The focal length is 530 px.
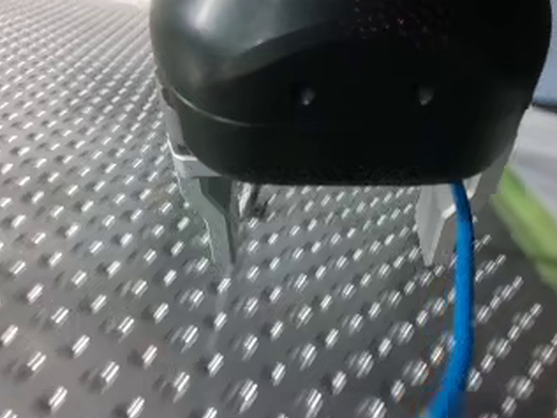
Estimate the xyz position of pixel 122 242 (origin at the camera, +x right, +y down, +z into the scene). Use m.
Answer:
(-0.061, 0.013, 0.210)

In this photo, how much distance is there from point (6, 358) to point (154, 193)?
115mm

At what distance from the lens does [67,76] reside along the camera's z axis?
370 millimetres

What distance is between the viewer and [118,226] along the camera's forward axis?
0.220m

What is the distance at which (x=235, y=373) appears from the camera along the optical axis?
16.3 centimetres

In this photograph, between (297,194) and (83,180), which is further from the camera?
(297,194)

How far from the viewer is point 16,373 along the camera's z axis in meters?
0.145

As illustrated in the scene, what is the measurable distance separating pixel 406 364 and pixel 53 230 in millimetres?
140

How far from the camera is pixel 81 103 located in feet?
1.084

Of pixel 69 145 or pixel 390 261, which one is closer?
pixel 390 261

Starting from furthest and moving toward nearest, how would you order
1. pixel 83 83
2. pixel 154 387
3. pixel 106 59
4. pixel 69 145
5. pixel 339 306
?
pixel 106 59 → pixel 83 83 → pixel 69 145 → pixel 339 306 → pixel 154 387

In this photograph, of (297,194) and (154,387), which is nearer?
(154,387)

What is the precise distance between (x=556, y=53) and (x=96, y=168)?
810mm

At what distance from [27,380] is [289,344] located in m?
0.079

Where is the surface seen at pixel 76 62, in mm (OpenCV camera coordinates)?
(-148, -107, 401)

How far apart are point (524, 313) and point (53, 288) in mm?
190

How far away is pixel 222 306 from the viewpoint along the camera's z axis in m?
0.189

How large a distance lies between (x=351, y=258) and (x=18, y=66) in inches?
10.47

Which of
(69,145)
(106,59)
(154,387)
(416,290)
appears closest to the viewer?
(154,387)

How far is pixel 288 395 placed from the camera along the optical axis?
0.159 meters

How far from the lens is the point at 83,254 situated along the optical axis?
0.198 meters

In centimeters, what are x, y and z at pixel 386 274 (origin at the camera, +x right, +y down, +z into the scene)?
(4.8, 2.9, 23.4)

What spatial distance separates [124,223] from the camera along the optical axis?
0.223 metres
